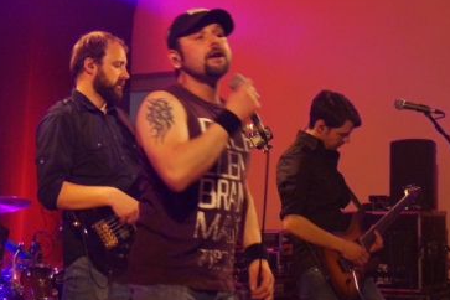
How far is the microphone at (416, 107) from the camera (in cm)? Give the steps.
Edge pixels: (394, 104), (443, 111)
Real size across the view ≈ 23.3 cm
Size in pixels = sqrt((443 - 394)^2 + (111 - 104)^2) = 49 px
Focal length ≈ 1030 px
Depth = focal length * real size / size in pixels = 1030 * 23.3 / 49 = 489.8 cm
